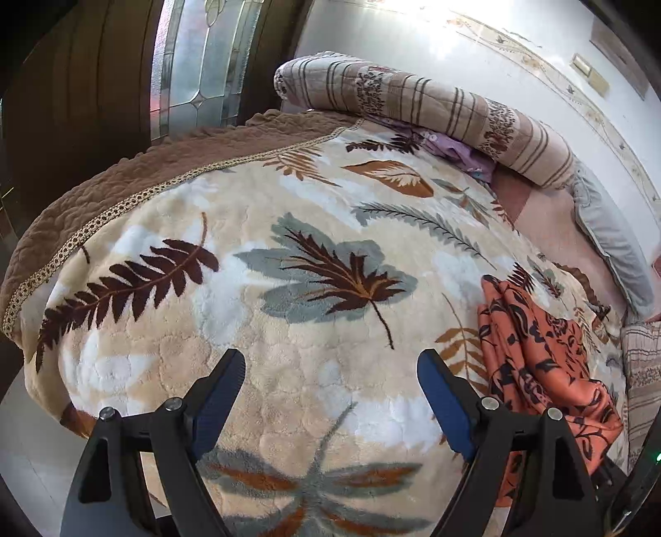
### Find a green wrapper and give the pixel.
Not in this picture.

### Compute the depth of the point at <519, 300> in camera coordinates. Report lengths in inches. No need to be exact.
8 inches.

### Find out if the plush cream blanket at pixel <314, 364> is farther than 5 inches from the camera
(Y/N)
Y.

